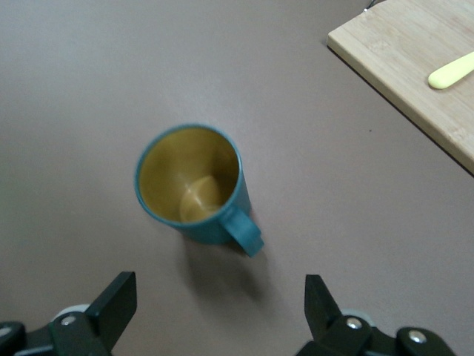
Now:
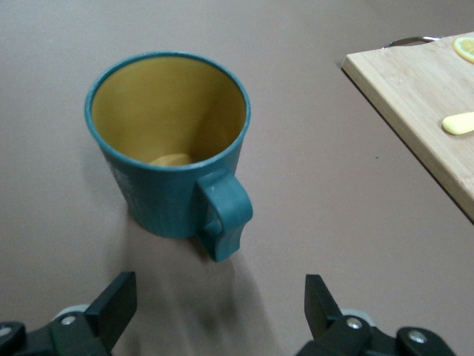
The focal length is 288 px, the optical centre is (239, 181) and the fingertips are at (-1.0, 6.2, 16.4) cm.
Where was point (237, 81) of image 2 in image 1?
[227, 136]
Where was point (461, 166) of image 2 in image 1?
[449, 120]
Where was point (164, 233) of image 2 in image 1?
[209, 242]
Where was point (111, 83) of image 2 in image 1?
[146, 163]
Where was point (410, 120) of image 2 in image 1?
[396, 86]
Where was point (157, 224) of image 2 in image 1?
[202, 240]
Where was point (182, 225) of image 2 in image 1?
[219, 238]
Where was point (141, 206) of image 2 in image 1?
[189, 236]
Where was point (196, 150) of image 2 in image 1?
[216, 171]
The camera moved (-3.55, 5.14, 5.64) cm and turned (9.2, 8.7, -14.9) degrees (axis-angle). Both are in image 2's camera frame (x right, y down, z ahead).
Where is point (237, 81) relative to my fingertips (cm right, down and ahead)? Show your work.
Match in image 1: (227, 136)
Lens distortion: small
Without the rotation = (227, 136) rotated by (-9.2, -8.7, 14.9) degrees = (190, 175)
Shift in y = 175 - 81 = 94 px
Pixels from centre = 175 - 181 = -6 px
Depth = (focal length × move down - pixels from centre × move ahead) / shift = (288 × 5.14 - (-6) × 5.64) / 94 = (1480.32 - (-33.84)) / 94 = 1514.16 / 94 = 16.1 cm
Right of the camera = (x - centre x) × depth / focal length = (237 - 239) × 16.1 / 288 = -0.1 cm
Down from the camera = (y - centre y) × depth / focal length = (81 - 181) × 16.1 / 288 = -5.6 cm
Offset = (right, down, depth) - fingertips = (-0.1, -5.6, 16.1) - (-1.0, 6.2, 16.4) = (0.9, -11.8, -0.3) cm
Between the fingers? no
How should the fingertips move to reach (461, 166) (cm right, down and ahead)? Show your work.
Match in image 1: (449, 120)
Lens distortion: small
Without the rotation = (449, 120) rotated by (-9.2, -8.7, 14.9) degrees = (389, 215)
Shift in x = 389 - 461 = -72 px
Pixels from centre = 389 - 239 = 150 px
Depth = (focal length × move right - pixels from centre × move ahead) / shift = (288 × (-3.55) - 150 × 5.64) / (-72) = (-1022.4 - 846) / (-72) = -1868.4 / (-72) = 26.0 cm
Right of the camera ≈ 20.3 cm
Down from the camera ≈ -1.3 cm
Offset = (right, down, depth) - fingertips = (20.3, -1.3, 26.0) - (-1.0, 6.2, 16.4) = (21.3, -7.5, 9.6) cm
Between the fingers? no
